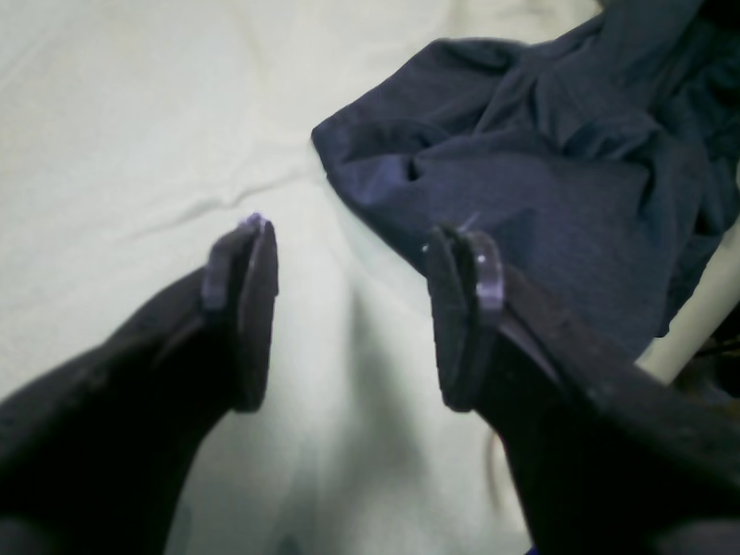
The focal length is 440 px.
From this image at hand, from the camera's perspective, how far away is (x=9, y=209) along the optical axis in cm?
17.7

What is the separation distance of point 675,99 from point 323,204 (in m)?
0.30

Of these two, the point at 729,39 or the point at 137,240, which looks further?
the point at 729,39

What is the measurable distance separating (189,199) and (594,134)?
24.8 centimetres

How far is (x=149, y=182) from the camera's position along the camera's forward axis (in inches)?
7.90

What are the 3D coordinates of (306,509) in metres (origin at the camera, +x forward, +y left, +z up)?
(0.174, 0.026, -0.093)

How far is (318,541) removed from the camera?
0.17 m

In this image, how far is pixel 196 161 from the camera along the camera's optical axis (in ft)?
0.70

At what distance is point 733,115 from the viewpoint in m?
0.35

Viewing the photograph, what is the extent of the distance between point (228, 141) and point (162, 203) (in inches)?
1.87

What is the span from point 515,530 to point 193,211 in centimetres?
20.8

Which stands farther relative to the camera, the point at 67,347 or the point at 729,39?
the point at 729,39

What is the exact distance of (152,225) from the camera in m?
0.19

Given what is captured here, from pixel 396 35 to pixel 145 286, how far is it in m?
0.22

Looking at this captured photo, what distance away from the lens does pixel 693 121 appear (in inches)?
13.21

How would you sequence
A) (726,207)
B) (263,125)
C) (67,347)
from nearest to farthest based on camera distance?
(67,347), (263,125), (726,207)

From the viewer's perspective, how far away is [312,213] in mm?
222

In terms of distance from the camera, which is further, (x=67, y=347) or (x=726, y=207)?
(x=726, y=207)

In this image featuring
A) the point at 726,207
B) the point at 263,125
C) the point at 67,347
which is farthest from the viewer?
the point at 726,207

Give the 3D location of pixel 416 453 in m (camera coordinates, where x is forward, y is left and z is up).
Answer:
(0.196, -0.021, -0.079)

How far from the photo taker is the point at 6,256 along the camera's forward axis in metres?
0.17

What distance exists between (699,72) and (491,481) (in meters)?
0.36

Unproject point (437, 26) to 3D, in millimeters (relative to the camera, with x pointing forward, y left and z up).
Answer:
(302, -46, 172)
